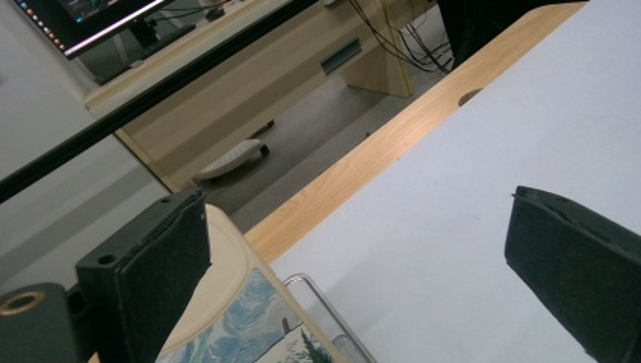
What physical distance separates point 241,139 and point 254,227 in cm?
103.6

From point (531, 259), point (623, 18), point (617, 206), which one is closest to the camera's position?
point (531, 259)

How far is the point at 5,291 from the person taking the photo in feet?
3.64

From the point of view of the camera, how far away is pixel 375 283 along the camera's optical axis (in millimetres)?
254

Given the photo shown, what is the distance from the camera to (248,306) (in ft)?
0.58

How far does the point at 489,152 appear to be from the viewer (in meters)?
0.30

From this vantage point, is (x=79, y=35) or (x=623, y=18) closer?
(x=623, y=18)

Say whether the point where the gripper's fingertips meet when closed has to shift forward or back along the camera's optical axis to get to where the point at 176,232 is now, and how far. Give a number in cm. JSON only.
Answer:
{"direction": "back", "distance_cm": 3.5}

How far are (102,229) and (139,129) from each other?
39.2cm

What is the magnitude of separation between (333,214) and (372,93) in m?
1.73

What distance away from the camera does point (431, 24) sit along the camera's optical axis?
165.5 centimetres

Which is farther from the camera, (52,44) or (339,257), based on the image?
(52,44)

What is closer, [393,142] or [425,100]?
[393,142]

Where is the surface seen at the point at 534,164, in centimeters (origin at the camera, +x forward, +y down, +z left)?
(27.4, -1.5, -17.9)

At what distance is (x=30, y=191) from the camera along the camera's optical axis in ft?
3.47

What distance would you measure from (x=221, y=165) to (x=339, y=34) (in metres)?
0.94

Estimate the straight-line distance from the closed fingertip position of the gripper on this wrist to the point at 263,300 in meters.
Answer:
0.10

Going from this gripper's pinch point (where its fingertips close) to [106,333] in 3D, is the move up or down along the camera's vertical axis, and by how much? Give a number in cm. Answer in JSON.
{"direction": "down", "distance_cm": 2.2}

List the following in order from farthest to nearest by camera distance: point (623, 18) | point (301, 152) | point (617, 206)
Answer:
point (301, 152)
point (623, 18)
point (617, 206)

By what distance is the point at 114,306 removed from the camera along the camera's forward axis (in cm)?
6.1

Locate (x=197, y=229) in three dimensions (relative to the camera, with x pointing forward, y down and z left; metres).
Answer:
(0.088, 0.013, 0.033)

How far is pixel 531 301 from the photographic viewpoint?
0.652ft

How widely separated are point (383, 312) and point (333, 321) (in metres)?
0.04

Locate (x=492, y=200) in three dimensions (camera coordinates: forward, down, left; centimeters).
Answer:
(26.5, 1.5, -13.8)

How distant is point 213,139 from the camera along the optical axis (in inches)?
51.94

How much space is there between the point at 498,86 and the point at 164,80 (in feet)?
2.64

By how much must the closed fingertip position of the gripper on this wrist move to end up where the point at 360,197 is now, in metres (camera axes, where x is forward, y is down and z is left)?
(0.221, 0.009, -0.030)
